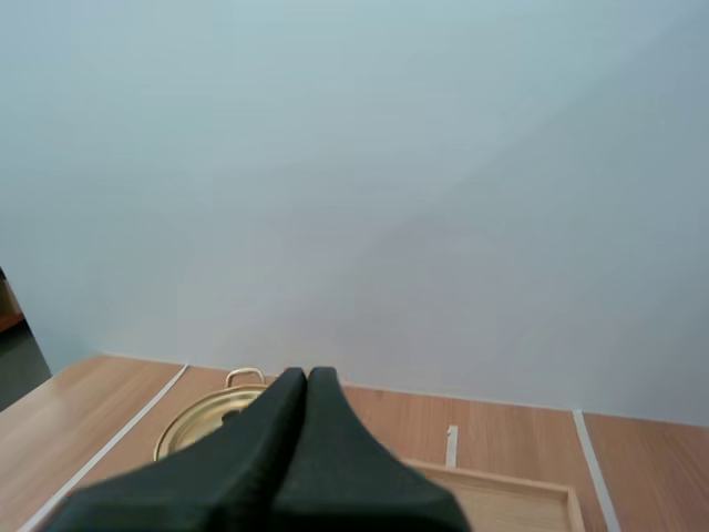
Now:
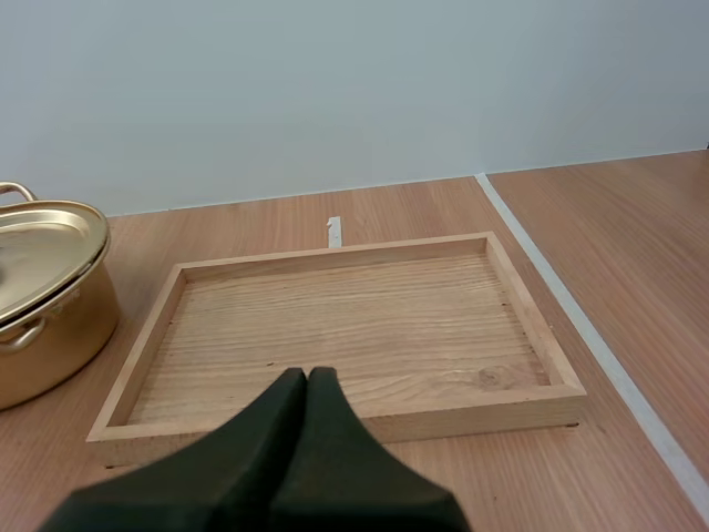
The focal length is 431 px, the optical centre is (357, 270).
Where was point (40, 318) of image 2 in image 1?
hidden
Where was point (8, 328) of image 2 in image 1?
hidden
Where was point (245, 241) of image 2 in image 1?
[385, 430]
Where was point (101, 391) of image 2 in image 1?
hidden
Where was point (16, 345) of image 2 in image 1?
hidden
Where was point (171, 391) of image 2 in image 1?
hidden
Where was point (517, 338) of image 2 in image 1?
out of view
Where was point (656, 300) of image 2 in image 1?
out of view
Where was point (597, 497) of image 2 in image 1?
out of view
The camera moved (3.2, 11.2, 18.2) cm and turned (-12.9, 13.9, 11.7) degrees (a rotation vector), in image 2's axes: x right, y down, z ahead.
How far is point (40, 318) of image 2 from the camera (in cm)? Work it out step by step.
Same point in image 1: hidden, so can't triangulate
Depth by eye ≈ 24.9 cm
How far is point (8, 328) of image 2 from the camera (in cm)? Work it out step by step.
Same point in image 1: hidden, so can't triangulate
Depth by eye ≈ 23.5 cm
